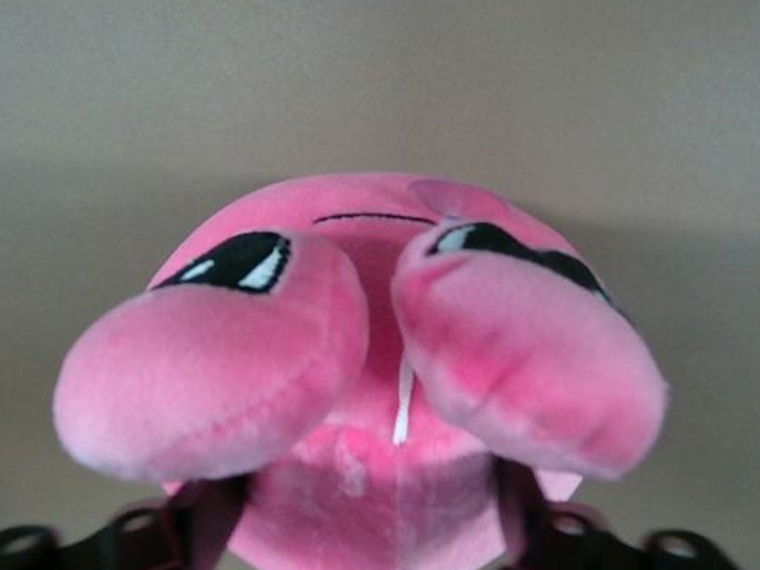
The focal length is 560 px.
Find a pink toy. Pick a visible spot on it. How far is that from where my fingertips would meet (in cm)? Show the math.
Where the fingertips would meet: pixel (375, 464), depth: about 16.4 cm
Pink toy: pixel (356, 336), depth: about 10.3 cm
Forward = object depth - fingertip depth = 10.3 - 16.4 = -6.1 cm
Right of the fingertips: about 0.0 cm
Down from the fingertips: about -4.6 cm
Total distance = sqrt(forward^2 + right^2 + down^2) = sqrt((-6.1)^2 + 0.0^2 + (-4.6)^2) = 7.6 cm
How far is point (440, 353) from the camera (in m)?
0.096
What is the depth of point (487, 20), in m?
0.245
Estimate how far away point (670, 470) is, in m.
0.291
